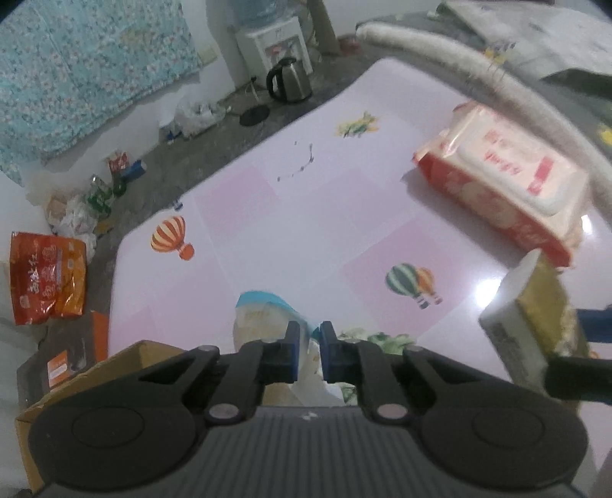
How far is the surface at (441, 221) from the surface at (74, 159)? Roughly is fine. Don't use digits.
sixty-eight inches

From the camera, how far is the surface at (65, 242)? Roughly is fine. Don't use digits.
thirty-eight inches

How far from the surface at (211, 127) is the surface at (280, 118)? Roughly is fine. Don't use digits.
fifteen inches

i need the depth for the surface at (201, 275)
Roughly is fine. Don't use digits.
twelve inches

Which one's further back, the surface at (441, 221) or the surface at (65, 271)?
the surface at (65, 271)

